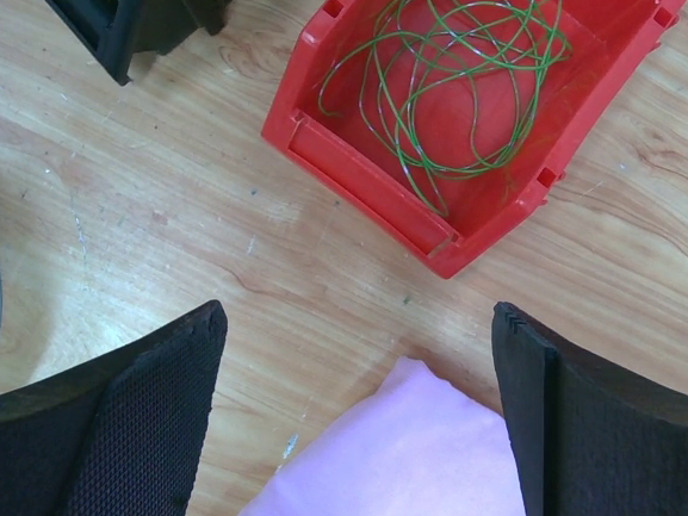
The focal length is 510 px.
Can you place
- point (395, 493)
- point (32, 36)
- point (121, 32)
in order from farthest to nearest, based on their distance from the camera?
point (32, 36) → point (395, 493) → point (121, 32)

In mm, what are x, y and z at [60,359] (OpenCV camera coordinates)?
(-151, 54, 285)

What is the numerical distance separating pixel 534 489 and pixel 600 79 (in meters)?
0.178

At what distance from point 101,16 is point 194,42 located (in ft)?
0.180

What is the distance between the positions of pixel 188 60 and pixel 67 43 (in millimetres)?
64

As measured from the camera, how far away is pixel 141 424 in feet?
0.323

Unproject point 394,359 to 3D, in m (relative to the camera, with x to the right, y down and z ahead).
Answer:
(0.029, 0.057, 0.289)

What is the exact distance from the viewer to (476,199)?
272mm

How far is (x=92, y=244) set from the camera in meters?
0.285

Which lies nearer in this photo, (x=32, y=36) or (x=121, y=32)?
(x=121, y=32)

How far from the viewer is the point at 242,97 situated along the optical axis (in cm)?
28.4

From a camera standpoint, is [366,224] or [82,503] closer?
[82,503]

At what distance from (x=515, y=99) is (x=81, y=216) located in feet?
0.813

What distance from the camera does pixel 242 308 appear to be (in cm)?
28.7

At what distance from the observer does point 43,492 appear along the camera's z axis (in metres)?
0.071

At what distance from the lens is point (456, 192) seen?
0.935ft

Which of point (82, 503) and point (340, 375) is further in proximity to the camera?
point (340, 375)

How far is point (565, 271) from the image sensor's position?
29.0 cm

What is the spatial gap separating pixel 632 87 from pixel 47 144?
13.05 inches

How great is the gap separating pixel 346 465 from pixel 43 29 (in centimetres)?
27.8

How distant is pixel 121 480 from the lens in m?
0.092

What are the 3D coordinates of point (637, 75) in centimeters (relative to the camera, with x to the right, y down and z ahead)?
(17.4, -10.8, 28.9)

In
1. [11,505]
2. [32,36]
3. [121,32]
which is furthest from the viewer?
[32,36]
